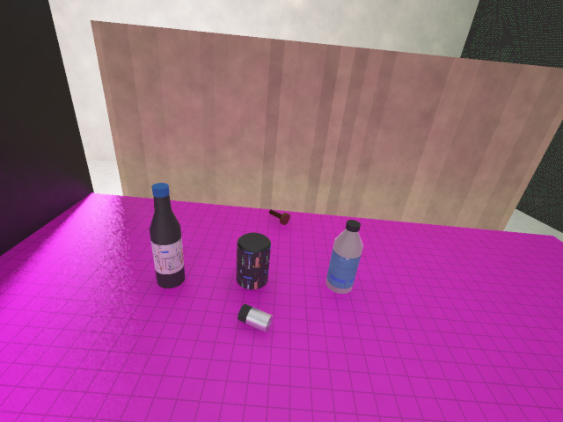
Pick the nearer of the surface at column 222, row 139 and the can at column 252, row 260.
can at column 252, row 260
Could you estimate how far the bottle at column 166, row 240 is from the camera, in cm? Number only.
57.9
distance camera the surface at column 164, row 280
Use cm. Number only.
62.5
Calculate the distance from the battery at column 255, row 317 to the surface at column 210, row 85. Use cm. Number only.
81.2
Quick one: the surface at column 210, row 85 nearer the lens than the surface at column 265, row 245?
No
